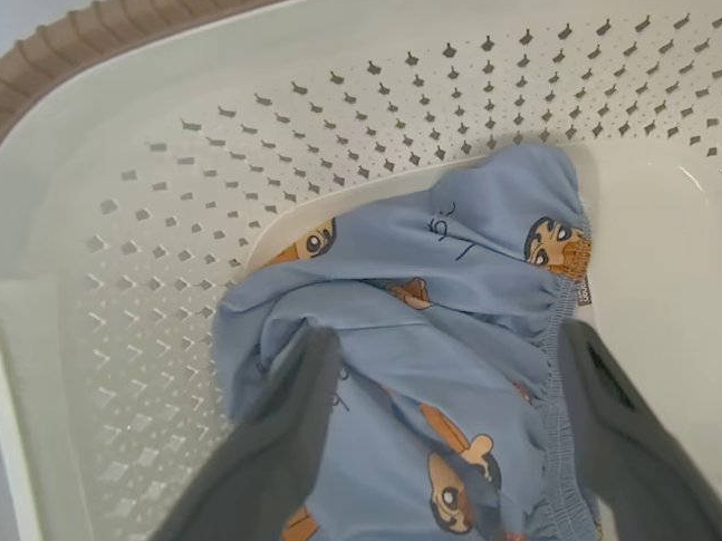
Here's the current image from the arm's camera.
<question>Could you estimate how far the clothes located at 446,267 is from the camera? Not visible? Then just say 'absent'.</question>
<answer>8.4 inches.</answer>
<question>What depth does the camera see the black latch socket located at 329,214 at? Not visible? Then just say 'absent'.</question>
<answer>absent</answer>
